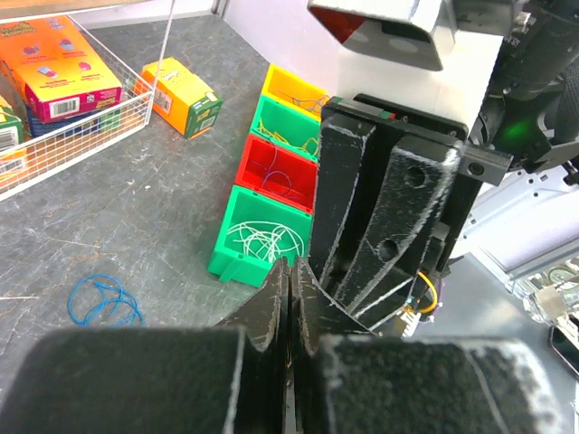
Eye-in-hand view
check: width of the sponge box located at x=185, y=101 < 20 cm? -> Yes
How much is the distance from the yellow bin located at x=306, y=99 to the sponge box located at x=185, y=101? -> 30.0 cm
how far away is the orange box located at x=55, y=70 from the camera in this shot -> 44.0 cm
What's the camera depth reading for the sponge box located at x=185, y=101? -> 58.7 cm
